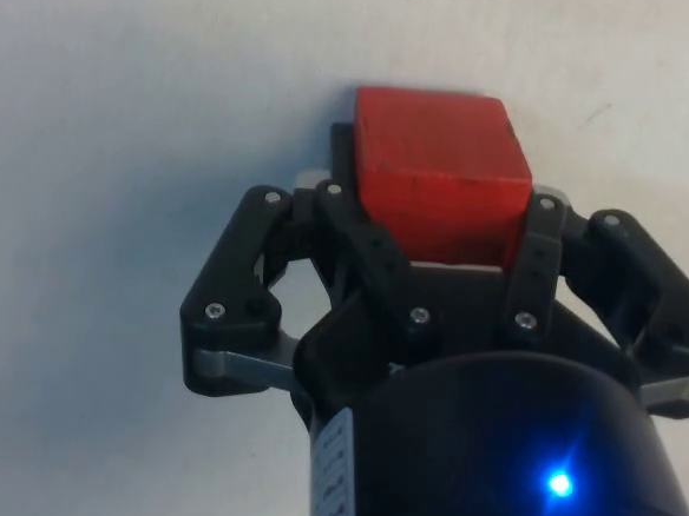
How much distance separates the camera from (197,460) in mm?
384

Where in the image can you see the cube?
[439,184]

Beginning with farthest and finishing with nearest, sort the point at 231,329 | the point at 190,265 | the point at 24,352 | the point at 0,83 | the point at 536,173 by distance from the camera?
the point at 24,352 > the point at 190,265 > the point at 536,173 > the point at 0,83 > the point at 231,329

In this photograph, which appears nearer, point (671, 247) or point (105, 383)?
point (671, 247)

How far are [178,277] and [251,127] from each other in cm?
7.9

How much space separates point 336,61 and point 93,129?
89mm

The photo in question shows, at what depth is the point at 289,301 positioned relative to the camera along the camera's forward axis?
1.024 feet

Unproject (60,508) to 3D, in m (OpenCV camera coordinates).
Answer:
(-0.161, 0.142, 0.407)

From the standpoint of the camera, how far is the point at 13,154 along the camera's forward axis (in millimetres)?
260

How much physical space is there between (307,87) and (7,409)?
0.226 metres

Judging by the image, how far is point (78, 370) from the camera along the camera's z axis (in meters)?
0.335

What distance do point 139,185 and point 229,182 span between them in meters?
0.034

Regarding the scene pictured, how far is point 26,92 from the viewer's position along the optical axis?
0.244 meters

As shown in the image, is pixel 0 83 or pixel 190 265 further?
pixel 190 265

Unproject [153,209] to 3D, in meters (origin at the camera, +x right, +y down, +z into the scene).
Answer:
(-0.074, -0.019, 0.278)

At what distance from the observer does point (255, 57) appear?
240mm

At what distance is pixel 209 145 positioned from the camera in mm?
261

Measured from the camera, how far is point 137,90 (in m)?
0.245
